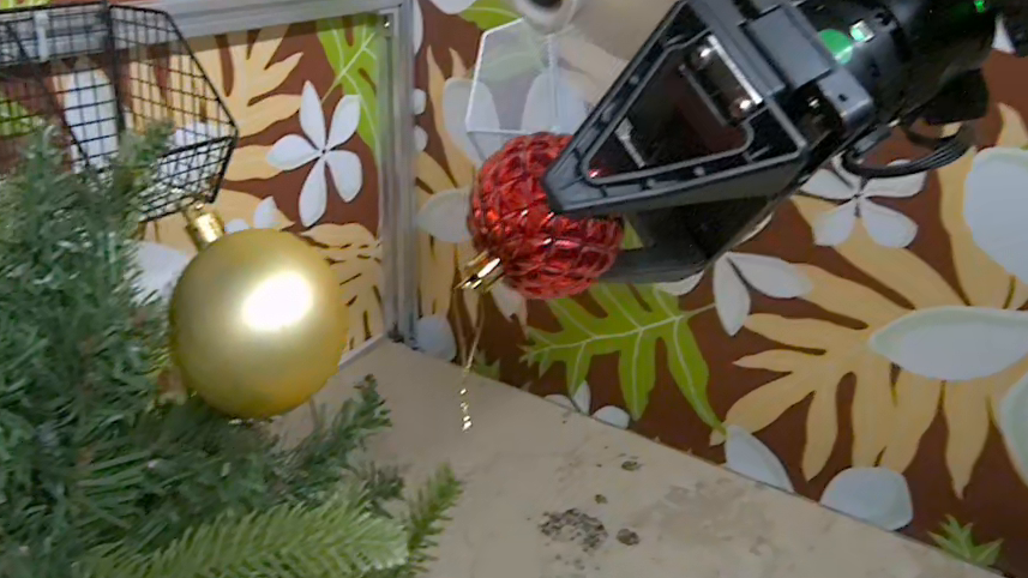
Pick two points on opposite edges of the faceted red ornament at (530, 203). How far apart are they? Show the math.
True size ≈ 5.5 cm
Endpoints: (498, 151), (583, 291)
Apparent size = √((583 − 498)² + (291 − 151)²) = 164 px
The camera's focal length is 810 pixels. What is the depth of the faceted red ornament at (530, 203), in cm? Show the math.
Depth = focal length × true size ÷ apparent size = 810 × 5.5 ÷ 164 = 27.2 cm
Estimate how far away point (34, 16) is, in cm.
57.0
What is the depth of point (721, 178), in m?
0.258
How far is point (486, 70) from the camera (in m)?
0.740
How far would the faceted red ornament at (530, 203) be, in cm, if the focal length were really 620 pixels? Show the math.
Depth = focal length × true size ÷ apparent size = 620 × 5.5 ÷ 164 = 20.8 cm
